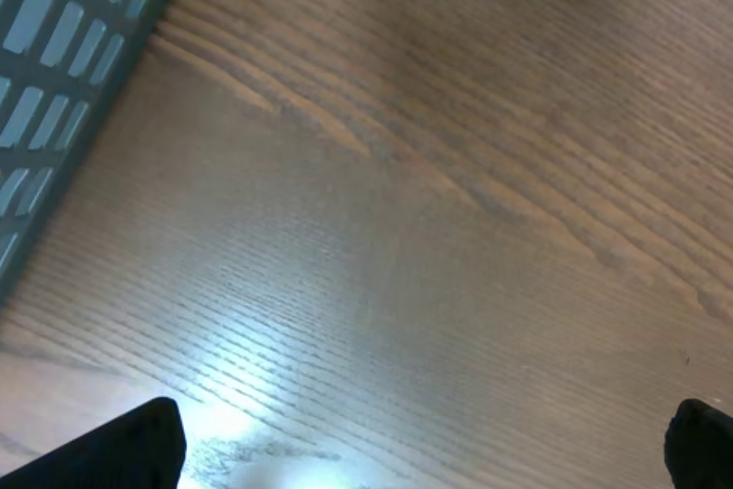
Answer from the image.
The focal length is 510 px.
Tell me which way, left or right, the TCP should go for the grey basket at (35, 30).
left

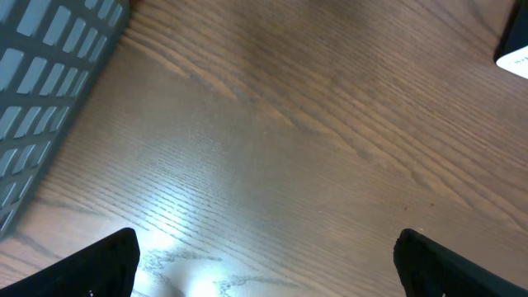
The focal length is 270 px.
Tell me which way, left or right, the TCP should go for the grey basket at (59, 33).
left

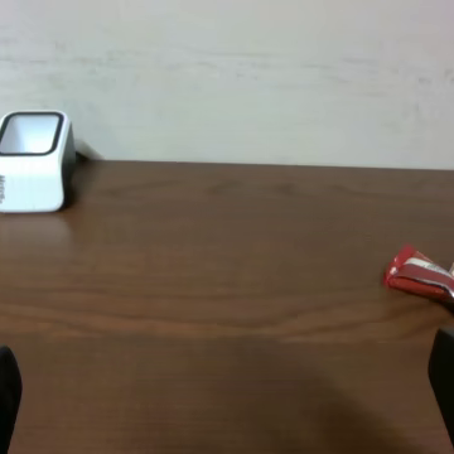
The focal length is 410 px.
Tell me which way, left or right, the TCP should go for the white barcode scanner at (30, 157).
left

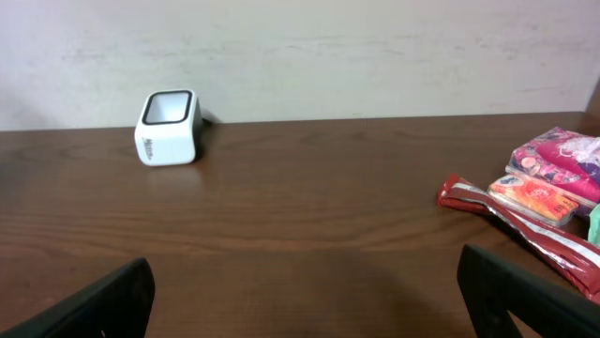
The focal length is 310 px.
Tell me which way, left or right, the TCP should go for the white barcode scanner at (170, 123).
left

